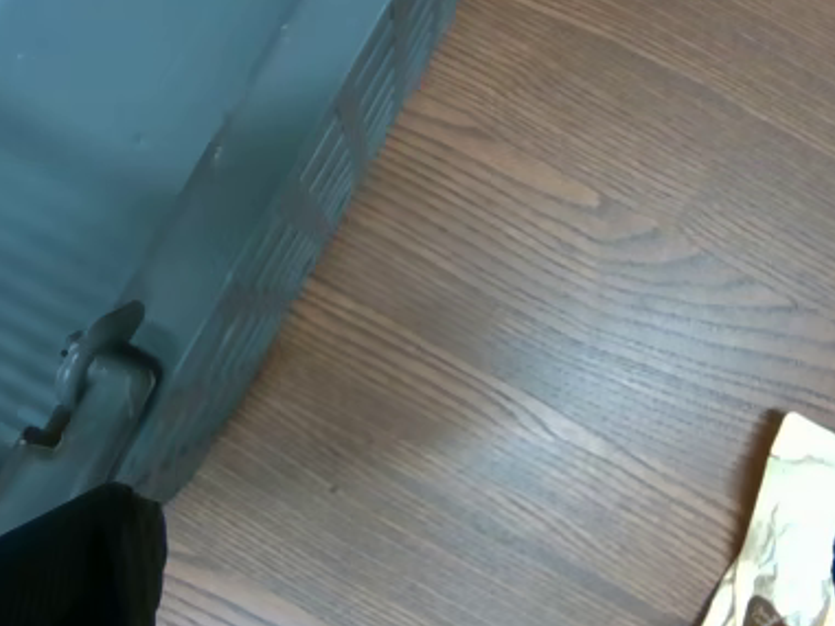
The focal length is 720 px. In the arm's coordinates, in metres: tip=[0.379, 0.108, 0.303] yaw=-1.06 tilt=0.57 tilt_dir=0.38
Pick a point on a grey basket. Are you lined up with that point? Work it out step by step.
Grey basket: pixel (108, 58)
Spot straight below the gripper: (446, 392)
Gap right in the image ≈ -0.192 m
Gap up in the image ≈ 0.185 m
Image right, in the arm's axes = (cos(yaw), sin(yaw)) = (cos(-1.06), sin(-1.06)) = (0.489, -0.872)
Image up, in the arm's axes = (-sin(yaw), cos(yaw)) = (0.872, 0.489)
Move = gap right · image right + gap up · image up = -0.192 · (0.489, -0.872) + 0.185 · (0.872, 0.489) = (0.067, 0.258) m
Goal = tip + move = (0.379, 0.108) + (0.067, 0.258) = (0.446, 0.366) m
Distance to move = √(0.067² + 0.258²) = 0.267 m
Lined up (within 0.02 m)? 0.267 ≥ 0.02, so no
